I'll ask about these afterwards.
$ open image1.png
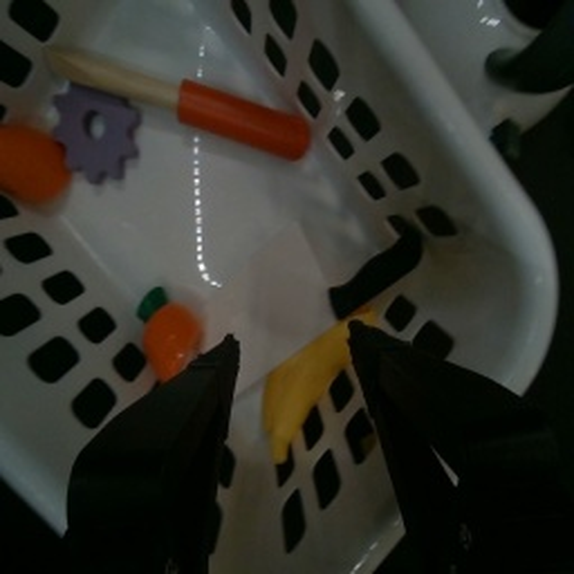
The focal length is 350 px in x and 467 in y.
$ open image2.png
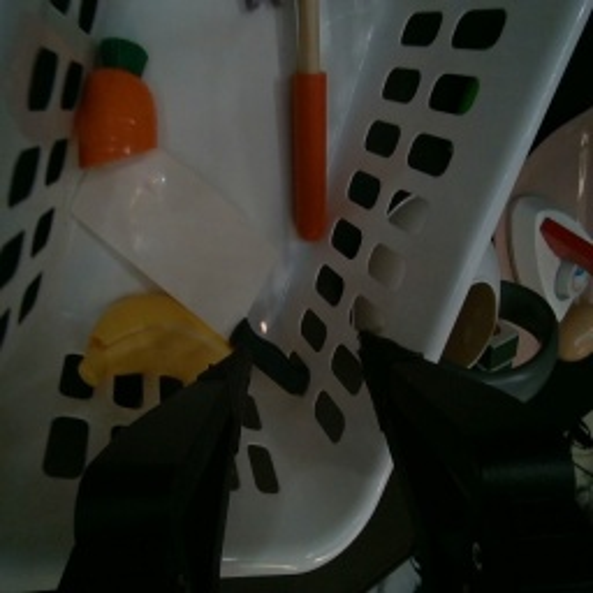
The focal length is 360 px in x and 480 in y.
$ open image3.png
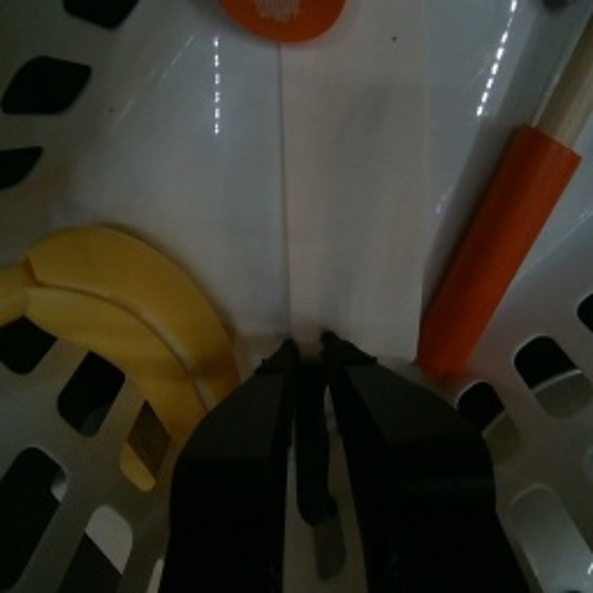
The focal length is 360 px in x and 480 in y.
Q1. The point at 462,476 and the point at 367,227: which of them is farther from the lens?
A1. The point at 367,227

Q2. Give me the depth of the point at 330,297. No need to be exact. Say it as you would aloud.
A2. One hundred thirty-nine millimetres

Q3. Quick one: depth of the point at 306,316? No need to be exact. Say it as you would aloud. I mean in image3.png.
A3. One hundred forty-one millimetres

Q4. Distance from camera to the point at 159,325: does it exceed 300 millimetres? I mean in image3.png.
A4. No

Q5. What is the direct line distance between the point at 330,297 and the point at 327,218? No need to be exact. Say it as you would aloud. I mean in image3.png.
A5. Twenty-three millimetres

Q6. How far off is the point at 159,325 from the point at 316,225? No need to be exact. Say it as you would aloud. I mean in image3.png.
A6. Sixty-one millimetres

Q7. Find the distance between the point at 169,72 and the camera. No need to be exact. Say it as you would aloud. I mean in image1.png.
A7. Two hundred twenty-eight millimetres

